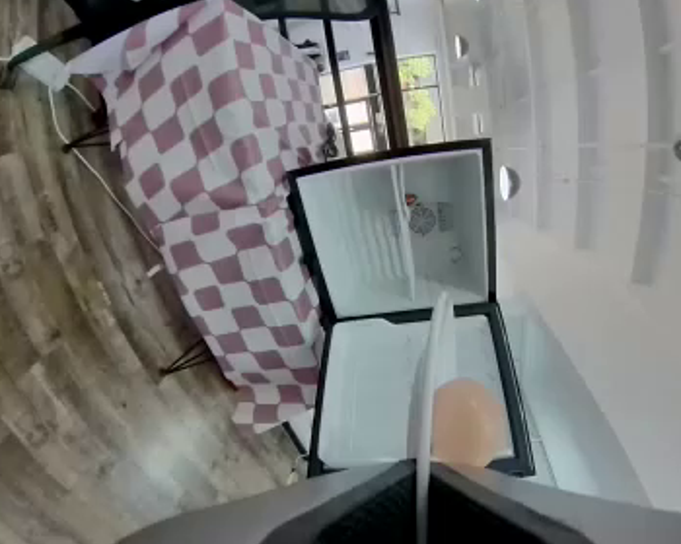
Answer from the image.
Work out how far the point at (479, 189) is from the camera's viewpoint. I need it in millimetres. 610 mm
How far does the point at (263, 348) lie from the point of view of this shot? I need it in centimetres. 78.9 cm
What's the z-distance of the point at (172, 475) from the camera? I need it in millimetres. 982 mm
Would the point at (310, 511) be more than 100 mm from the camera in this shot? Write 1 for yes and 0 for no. 0
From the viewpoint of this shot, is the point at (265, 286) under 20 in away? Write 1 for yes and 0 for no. 0
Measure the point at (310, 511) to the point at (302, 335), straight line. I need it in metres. 0.685 m
